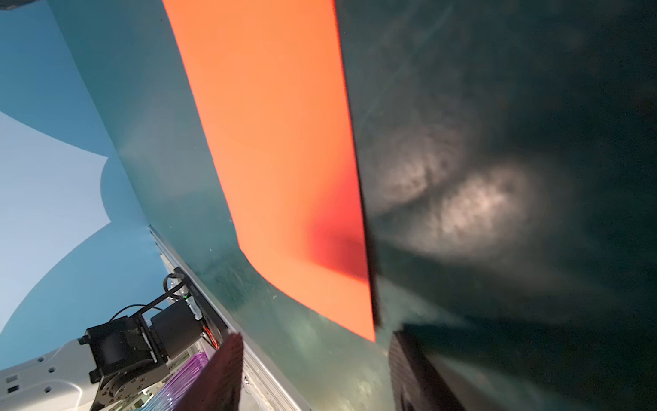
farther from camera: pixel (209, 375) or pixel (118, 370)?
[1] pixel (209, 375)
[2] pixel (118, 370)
2
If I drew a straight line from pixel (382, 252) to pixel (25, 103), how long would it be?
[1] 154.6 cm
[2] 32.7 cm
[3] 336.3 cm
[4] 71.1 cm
4
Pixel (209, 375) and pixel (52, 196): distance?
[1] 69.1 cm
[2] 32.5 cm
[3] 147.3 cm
1
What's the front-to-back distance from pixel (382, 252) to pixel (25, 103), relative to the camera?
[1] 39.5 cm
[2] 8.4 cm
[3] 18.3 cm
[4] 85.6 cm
1
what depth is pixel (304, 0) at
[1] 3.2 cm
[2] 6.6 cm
2
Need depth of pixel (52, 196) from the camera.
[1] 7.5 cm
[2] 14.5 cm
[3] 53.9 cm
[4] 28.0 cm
3
